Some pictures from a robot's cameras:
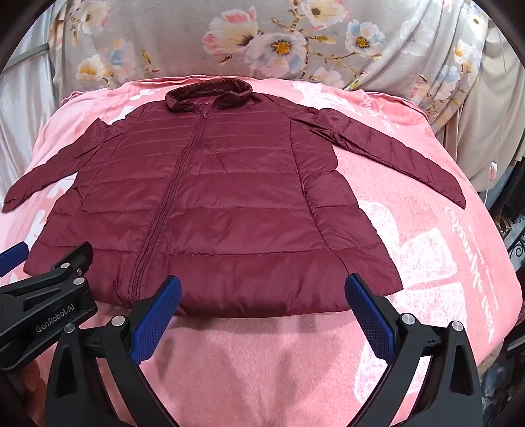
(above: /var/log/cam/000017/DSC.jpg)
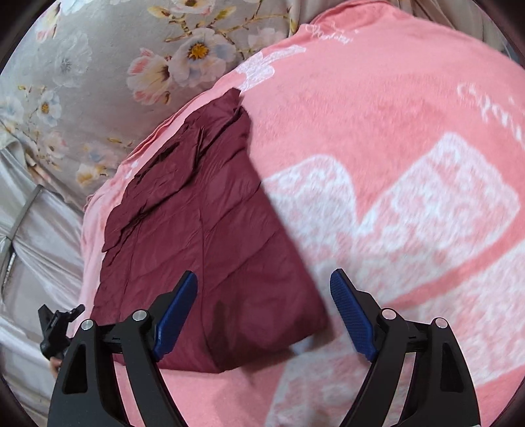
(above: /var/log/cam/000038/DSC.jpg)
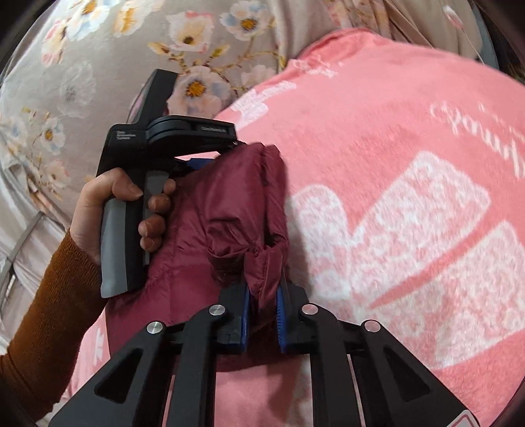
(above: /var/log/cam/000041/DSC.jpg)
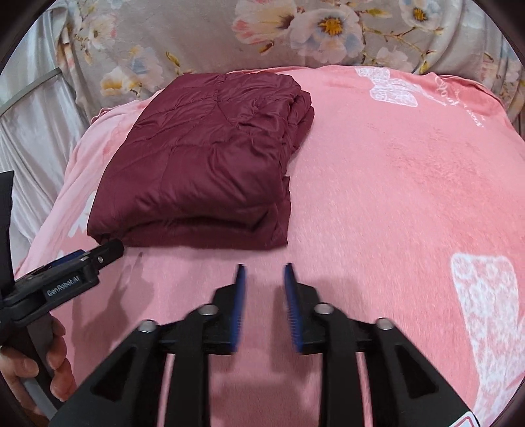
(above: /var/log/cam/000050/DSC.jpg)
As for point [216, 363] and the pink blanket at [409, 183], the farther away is the pink blanket at [409, 183].
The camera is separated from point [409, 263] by 120 millimeters.
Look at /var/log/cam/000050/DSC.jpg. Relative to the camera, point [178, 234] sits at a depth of 158 millimeters.
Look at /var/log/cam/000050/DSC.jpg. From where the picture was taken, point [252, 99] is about 177 millimeters away.
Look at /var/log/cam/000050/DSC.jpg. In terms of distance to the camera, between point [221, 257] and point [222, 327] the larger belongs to point [221, 257].
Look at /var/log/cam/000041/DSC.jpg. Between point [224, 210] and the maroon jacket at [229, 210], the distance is 4 millimeters.
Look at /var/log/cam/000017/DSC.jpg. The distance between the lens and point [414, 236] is 253 millimeters.
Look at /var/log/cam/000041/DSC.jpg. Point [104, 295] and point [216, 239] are 103 millimeters apart.
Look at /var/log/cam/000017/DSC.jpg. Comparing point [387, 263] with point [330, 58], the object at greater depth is point [330, 58].
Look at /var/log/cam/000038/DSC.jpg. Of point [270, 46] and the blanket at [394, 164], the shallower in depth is the blanket at [394, 164].
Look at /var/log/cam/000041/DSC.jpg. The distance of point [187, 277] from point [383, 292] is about 138 millimeters.
